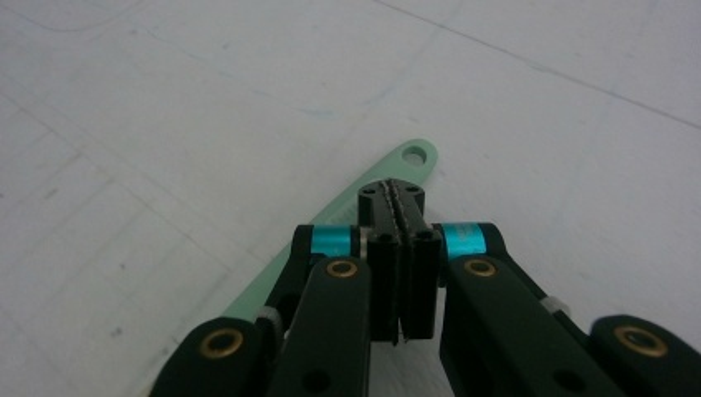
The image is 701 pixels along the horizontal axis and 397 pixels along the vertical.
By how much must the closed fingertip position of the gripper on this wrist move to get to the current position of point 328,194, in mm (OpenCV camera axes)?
(-16, -8, 4)

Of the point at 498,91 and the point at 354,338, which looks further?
the point at 498,91

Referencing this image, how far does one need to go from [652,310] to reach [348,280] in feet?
0.295

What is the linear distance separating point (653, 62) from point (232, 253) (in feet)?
0.561

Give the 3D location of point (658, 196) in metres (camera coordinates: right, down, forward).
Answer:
(0.097, -0.001, 0.111)

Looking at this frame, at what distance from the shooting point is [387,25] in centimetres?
15.6

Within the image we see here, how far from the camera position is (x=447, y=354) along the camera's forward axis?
0.235 feet

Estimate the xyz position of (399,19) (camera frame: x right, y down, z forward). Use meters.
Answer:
(0.022, -0.079, 0.158)

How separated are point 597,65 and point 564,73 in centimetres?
1.4

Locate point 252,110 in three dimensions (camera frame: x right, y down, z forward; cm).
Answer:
(-3.7, -3.3, 13.6)

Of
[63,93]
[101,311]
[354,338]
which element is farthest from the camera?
[63,93]

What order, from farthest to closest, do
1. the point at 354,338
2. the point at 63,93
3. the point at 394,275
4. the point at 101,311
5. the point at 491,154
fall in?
the point at 63,93, the point at 491,154, the point at 101,311, the point at 394,275, the point at 354,338

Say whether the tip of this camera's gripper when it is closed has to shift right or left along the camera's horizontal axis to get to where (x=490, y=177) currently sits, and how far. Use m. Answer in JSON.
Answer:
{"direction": "right", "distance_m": 0.037}

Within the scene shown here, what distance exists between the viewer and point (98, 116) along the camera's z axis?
13.5 centimetres

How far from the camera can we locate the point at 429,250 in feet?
0.235

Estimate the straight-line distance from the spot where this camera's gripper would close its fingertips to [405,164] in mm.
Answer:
22

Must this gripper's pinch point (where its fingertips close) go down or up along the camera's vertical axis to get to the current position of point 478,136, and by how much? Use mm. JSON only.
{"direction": "up", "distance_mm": 28}

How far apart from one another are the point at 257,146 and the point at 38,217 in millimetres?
73

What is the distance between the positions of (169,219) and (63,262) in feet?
0.106

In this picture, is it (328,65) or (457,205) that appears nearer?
(457,205)

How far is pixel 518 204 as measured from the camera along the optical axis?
0.367 ft

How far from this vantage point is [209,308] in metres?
0.100

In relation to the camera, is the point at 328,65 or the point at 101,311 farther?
the point at 328,65

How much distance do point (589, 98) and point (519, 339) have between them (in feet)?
0.389

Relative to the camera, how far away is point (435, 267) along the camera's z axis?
0.073 meters

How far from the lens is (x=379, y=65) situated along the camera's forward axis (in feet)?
0.475

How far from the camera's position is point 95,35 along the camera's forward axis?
0.158 metres
